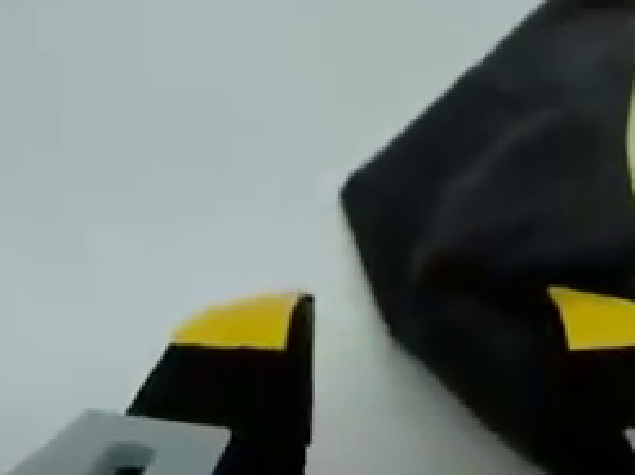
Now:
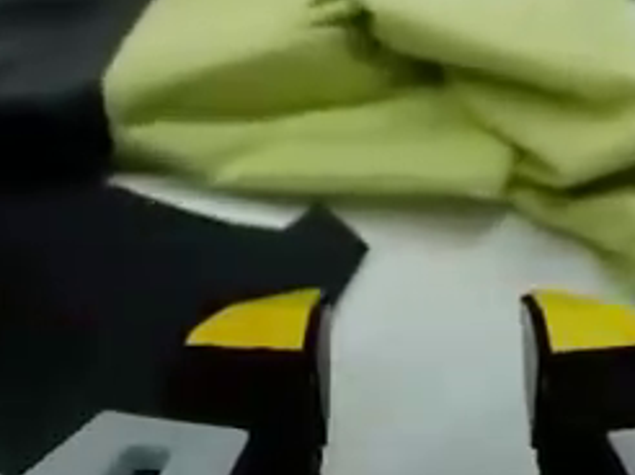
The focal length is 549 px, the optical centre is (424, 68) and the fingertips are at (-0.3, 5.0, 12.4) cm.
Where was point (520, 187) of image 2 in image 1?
out of view
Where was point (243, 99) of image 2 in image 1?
out of view
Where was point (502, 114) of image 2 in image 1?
out of view
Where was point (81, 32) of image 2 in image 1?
[598, 162]
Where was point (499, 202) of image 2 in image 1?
out of view
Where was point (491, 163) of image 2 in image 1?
out of view
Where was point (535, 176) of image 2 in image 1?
out of view
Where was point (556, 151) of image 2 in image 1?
out of view
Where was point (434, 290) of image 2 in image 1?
out of view
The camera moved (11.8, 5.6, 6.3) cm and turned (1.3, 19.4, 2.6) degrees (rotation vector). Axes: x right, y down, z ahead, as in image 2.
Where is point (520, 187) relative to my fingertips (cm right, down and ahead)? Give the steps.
In image 1: out of view, so can't triangulate
Estimated depth ~ 18.9 cm
Right of the camera = (x - centre x) * depth / focal length = (520 - 424) * 18.9 / 549 = 3.3 cm
Down from the camera = (y - centre y) * depth / focal length = (187 - 68) * 18.9 / 549 = 4.1 cm
From the fingertips = (right, down, depth) - fingertips = (3.3, 4.1, 18.9) - (-0.3, 5.0, 12.4) = (3.6, -0.9, 6.5) cm
Between the fingers? no
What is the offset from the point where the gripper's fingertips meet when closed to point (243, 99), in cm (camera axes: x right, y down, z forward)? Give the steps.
In image 1: out of view, so can't triangulate
Estimated depth ~ 16.8 cm
Right of the camera ~ -5.8 cm
Down from the camera ~ 1.0 cm
From the fingertips = (right, down, depth) - fingertips = (-5.8, 1.0, 16.8) - (-0.3, 5.0, 12.4) = (-5.5, -4.0, 4.4) cm
Between the fingers? no
